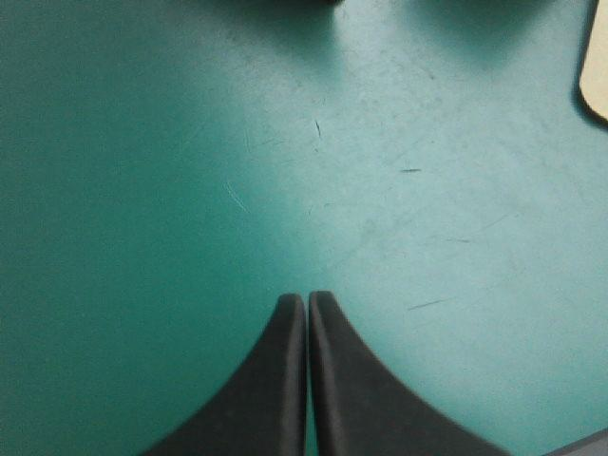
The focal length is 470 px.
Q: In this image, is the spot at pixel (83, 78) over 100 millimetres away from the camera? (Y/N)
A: Y
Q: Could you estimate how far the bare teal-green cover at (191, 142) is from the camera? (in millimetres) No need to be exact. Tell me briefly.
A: 234 millimetres, roughly.
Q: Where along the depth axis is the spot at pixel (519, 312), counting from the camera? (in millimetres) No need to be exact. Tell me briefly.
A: About 192 millimetres.
